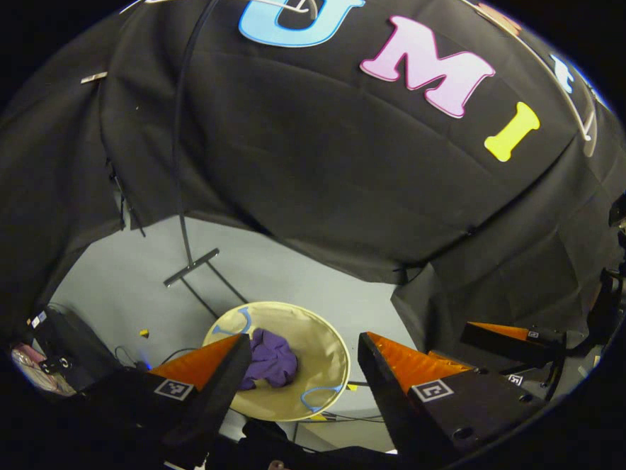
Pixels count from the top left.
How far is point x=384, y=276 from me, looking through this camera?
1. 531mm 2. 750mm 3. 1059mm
2

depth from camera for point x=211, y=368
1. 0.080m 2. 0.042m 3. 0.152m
1

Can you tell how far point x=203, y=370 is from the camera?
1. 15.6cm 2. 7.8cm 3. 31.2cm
2

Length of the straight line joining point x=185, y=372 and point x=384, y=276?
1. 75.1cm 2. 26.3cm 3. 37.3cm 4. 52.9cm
1

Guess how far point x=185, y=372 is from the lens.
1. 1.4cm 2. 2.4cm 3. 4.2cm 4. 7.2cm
4

